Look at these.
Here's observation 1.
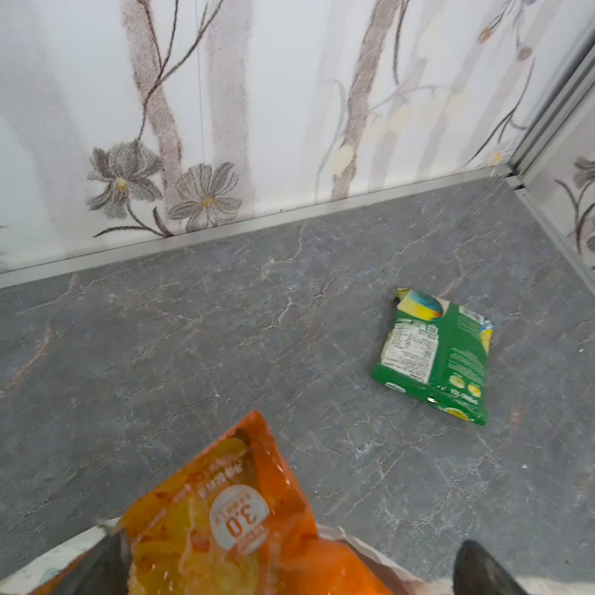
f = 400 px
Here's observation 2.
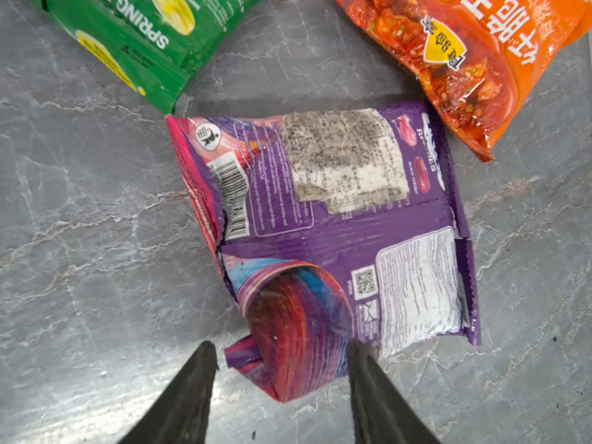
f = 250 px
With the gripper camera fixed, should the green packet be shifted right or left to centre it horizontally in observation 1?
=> left
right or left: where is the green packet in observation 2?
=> left
